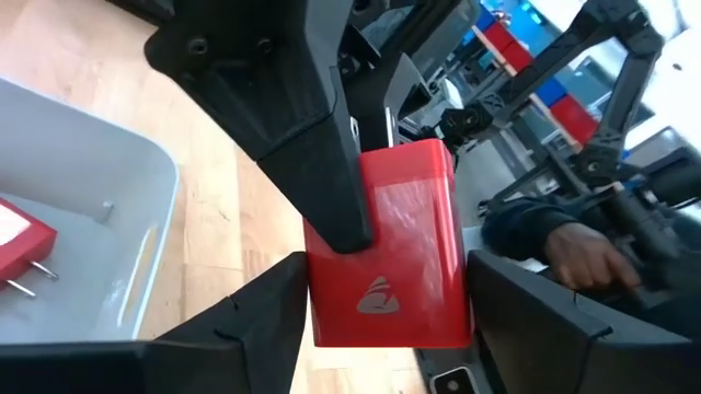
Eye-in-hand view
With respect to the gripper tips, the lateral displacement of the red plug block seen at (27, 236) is 6.9 in left.
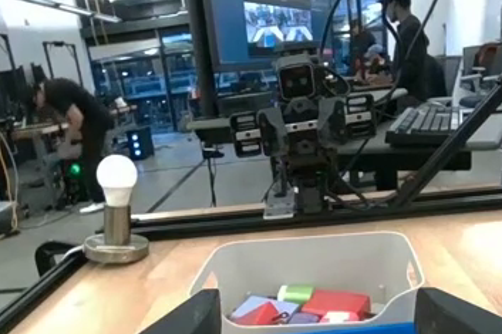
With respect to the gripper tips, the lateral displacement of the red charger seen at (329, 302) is 1.7 in right.
